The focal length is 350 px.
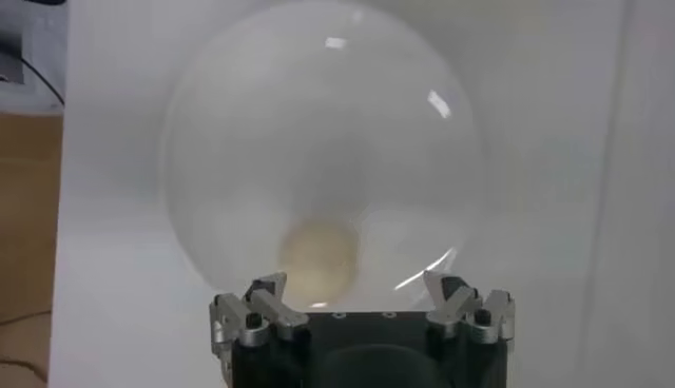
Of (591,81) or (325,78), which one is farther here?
(591,81)

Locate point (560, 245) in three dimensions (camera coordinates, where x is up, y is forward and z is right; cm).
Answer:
(-5.5, 42.7, 27.3)

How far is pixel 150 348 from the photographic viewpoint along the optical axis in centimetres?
32.8

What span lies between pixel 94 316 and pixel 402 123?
34.9cm

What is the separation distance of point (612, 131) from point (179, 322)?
1.777 feet

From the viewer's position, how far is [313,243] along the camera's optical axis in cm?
35.3

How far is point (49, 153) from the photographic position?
93.6cm

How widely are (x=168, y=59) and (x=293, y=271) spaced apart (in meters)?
0.231

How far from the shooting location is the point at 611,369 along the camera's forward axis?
1.458ft

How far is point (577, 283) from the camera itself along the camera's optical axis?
0.437 m

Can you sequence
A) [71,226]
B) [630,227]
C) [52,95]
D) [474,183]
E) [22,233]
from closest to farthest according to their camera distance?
[71,226] < [474,183] < [630,227] < [52,95] < [22,233]

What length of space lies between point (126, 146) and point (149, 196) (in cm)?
5.0

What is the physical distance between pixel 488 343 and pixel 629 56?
46.7 centimetres

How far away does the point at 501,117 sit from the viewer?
394 millimetres

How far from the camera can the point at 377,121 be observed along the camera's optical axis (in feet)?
1.173

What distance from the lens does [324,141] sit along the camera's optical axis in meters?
0.348

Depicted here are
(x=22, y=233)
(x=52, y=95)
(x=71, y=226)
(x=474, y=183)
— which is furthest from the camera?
(x=22, y=233)

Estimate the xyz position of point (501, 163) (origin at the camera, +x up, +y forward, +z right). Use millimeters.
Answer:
(42, 399, 186)

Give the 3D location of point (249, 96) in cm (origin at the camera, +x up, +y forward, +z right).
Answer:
(9.7, 32.5, -8.5)

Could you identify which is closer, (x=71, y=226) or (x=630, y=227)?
(x=71, y=226)

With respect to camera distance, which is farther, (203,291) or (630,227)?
(630,227)

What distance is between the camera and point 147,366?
32.9cm

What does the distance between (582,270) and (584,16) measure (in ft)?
1.017
